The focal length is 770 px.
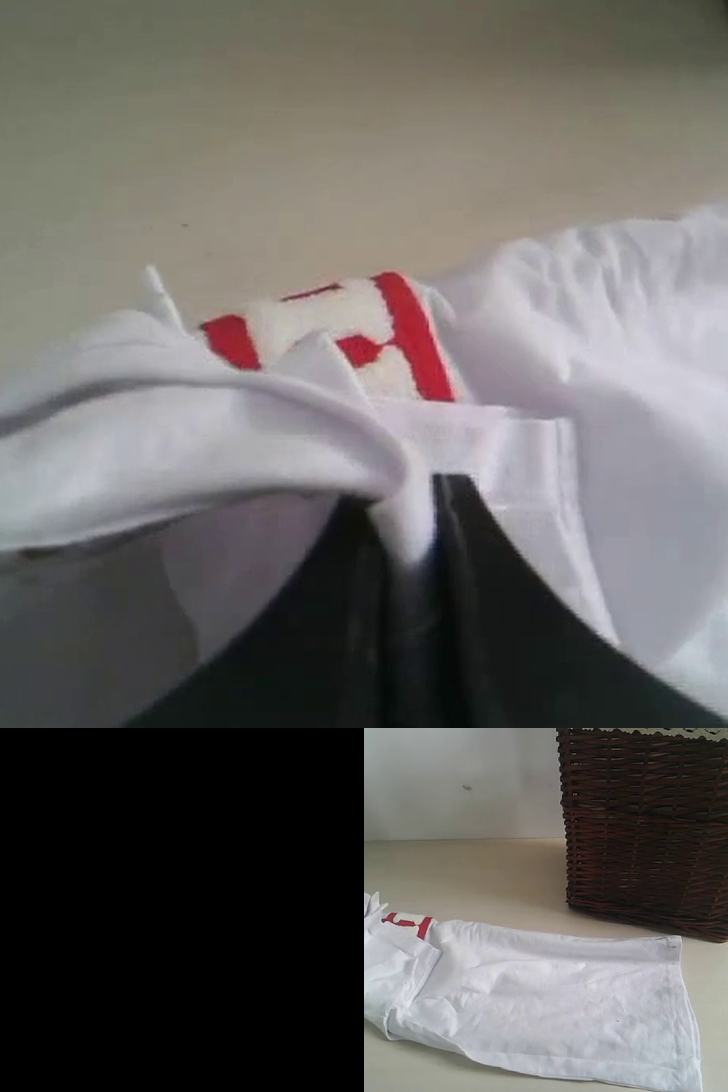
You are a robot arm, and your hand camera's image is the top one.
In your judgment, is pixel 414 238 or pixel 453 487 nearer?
pixel 453 487

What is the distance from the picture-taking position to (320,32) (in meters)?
0.34

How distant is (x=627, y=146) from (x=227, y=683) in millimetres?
312

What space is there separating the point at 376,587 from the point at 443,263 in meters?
0.22

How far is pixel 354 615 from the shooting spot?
7.9 centimetres

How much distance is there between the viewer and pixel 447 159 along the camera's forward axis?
31.5 cm

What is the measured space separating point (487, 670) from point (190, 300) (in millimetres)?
230

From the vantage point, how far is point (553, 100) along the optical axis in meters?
0.33

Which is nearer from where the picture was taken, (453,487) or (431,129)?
(453,487)

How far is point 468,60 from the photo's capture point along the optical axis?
338 millimetres

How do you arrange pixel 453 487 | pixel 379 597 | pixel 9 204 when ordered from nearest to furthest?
1. pixel 379 597
2. pixel 453 487
3. pixel 9 204

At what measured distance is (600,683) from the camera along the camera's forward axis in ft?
0.21

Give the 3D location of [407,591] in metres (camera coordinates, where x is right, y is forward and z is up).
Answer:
(0.005, 0.092, -0.027)

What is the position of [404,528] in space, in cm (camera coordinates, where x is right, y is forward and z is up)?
(0.5, 9.8, -2.1)

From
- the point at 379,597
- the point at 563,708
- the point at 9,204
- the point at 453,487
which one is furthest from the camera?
the point at 9,204

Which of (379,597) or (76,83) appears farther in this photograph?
(76,83)

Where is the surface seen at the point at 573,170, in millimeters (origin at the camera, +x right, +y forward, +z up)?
(89, 319, 82)

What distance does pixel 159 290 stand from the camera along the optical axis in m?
0.28

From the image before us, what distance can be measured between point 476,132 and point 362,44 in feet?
0.22

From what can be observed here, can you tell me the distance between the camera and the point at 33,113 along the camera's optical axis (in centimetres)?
30.5

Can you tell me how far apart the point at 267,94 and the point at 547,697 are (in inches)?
11.67

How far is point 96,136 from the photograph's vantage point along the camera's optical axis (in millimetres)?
304

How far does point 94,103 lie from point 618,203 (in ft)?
0.71
